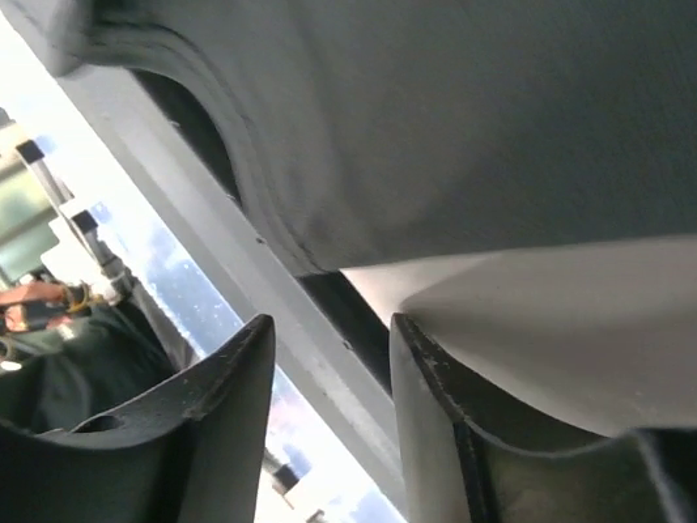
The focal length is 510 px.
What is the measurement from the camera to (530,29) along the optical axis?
0.214 ft

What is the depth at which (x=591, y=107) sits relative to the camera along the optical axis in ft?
0.215

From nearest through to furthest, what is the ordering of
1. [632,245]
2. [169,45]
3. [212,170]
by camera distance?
1. [632,245]
2. [169,45]
3. [212,170]

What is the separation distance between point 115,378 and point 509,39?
100.2 cm

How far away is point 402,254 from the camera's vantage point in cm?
11.6

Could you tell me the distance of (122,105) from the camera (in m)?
0.232

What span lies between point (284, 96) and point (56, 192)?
0.763 meters

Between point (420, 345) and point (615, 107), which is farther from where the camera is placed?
point (420, 345)

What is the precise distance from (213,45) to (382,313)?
0.292 ft

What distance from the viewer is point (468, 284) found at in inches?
4.39

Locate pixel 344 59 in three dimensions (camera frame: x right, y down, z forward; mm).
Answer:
(-1, -38, 96)

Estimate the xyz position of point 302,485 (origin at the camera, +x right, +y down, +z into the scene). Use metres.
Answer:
(-0.059, 0.287, 0.657)

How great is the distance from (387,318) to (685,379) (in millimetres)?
88

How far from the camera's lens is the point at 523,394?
0.123 meters

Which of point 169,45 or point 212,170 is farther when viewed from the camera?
point 212,170

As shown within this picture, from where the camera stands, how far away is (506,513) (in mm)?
55

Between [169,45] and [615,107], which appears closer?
[615,107]

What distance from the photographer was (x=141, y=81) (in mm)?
198

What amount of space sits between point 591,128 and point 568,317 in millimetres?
38

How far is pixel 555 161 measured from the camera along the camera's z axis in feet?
0.244

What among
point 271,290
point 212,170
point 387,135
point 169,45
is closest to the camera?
point 387,135

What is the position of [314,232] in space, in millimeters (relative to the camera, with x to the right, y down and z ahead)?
(-9, -8, 138)

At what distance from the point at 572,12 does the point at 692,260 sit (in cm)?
3.6
